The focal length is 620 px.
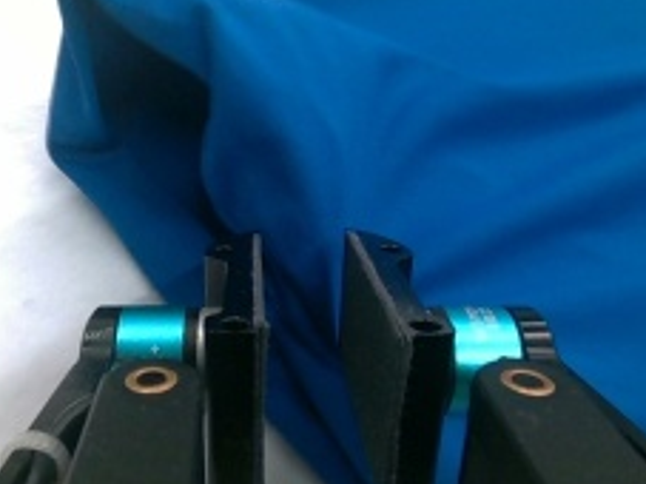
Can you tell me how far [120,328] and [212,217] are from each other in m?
0.039

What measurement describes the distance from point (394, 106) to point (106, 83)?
0.215 feet

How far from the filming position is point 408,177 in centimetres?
13.6

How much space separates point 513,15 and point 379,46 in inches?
2.18

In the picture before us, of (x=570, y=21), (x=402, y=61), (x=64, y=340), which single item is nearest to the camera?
(x=64, y=340)

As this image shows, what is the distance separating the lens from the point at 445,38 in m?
0.174

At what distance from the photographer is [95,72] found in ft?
0.351

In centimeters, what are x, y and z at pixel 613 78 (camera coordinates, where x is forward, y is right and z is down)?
(18.5, 7.9, -4.5)

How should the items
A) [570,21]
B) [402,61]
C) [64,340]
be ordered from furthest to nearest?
1. [570,21]
2. [402,61]
3. [64,340]

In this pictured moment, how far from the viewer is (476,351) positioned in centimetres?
8.2

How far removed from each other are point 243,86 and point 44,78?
5.8 cm

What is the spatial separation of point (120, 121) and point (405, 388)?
72 mm

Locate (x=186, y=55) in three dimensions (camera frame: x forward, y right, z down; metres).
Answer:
(0.105, -0.023, -0.032)

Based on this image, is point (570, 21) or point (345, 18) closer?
point (345, 18)

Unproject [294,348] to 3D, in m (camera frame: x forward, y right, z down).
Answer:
(0.101, -0.005, 0.018)

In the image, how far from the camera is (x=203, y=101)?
0.379 ft

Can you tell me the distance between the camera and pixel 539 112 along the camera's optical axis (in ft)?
0.557

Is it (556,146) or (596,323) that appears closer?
(596,323)

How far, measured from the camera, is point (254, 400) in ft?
0.246

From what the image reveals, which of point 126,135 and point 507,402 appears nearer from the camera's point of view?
point 507,402

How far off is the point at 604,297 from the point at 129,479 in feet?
0.380

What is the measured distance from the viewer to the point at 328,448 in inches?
3.73

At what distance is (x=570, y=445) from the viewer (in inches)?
2.51
